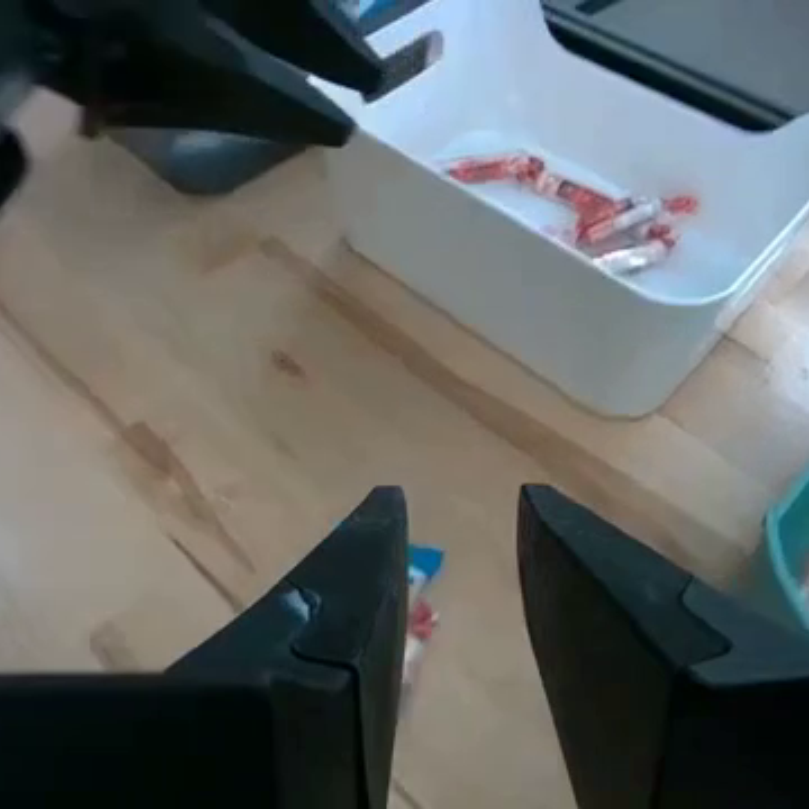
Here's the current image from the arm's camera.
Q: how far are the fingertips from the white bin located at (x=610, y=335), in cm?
16.5

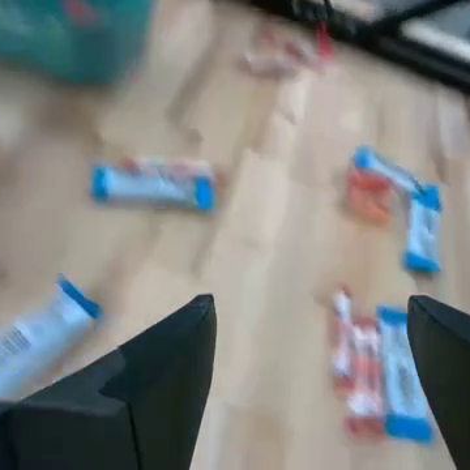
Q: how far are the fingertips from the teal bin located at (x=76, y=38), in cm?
34.2

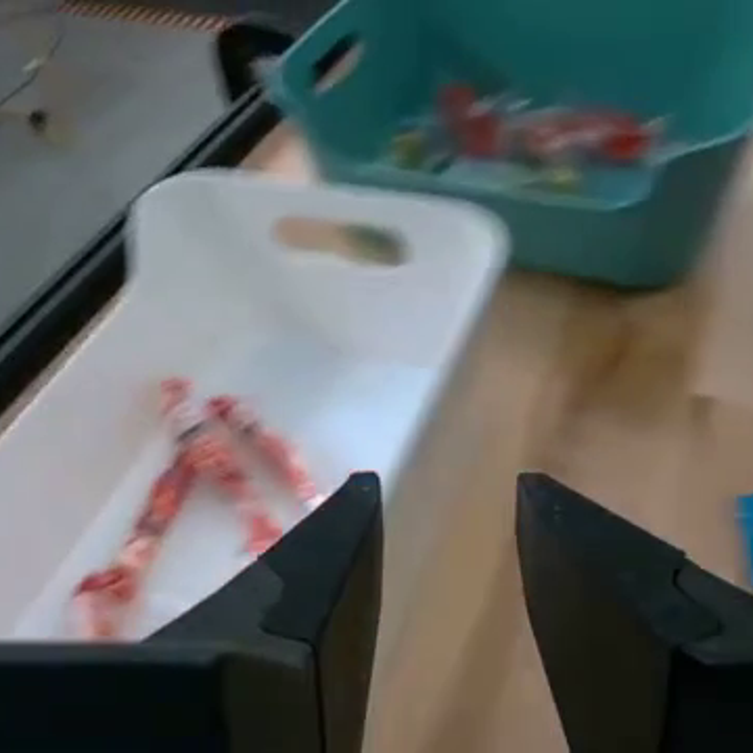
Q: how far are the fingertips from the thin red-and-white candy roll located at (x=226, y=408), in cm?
16.9

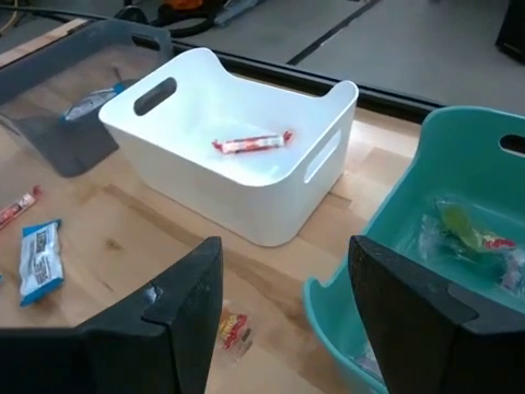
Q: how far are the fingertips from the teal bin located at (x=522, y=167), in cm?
22.6

